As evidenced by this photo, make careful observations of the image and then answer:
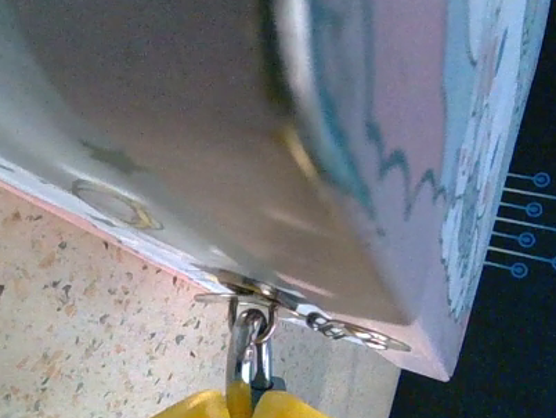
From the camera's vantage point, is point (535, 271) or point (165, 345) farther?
point (535, 271)

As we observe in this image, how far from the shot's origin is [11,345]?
0.10 metres

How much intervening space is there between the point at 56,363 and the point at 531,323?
61.6cm

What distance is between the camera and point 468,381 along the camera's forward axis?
63.2cm

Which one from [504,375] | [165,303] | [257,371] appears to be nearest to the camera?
[257,371]

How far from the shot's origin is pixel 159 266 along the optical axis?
14.2 cm

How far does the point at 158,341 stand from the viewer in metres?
0.15

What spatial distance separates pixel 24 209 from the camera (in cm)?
10.0

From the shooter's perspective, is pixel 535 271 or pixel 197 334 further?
pixel 535 271

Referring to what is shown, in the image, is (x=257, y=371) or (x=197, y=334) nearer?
(x=257, y=371)

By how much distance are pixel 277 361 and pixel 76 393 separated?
130mm

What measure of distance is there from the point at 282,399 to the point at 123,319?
0.209 ft

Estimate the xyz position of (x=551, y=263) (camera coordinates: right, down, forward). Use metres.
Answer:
(0.308, 0.063, 0.633)

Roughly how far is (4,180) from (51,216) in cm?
2.0

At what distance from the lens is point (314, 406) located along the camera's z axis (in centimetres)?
31.4

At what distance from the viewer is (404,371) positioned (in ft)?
2.15

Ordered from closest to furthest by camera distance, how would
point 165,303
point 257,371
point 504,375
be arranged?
point 257,371
point 165,303
point 504,375

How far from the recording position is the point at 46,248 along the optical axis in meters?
0.11

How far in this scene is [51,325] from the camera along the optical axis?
0.11 m

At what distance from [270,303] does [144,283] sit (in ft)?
0.17

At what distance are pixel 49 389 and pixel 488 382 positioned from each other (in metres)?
0.61

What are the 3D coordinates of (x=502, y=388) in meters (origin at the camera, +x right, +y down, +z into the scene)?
(0.252, 0.202, 0.618)

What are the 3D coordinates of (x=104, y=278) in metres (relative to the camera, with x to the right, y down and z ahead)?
(-0.041, 0.017, 0.125)
